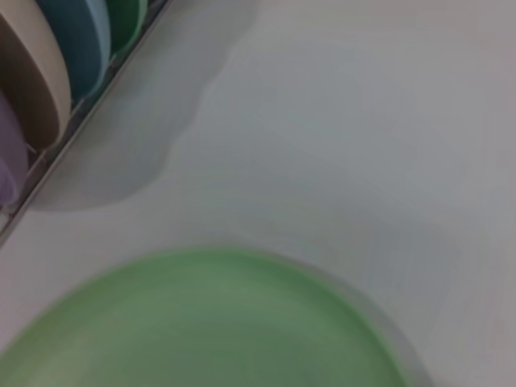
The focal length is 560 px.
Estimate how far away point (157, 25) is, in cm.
34.8
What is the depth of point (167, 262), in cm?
25.9
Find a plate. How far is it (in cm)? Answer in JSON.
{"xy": [222, 342], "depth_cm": 24.3}
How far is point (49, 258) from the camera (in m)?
0.286
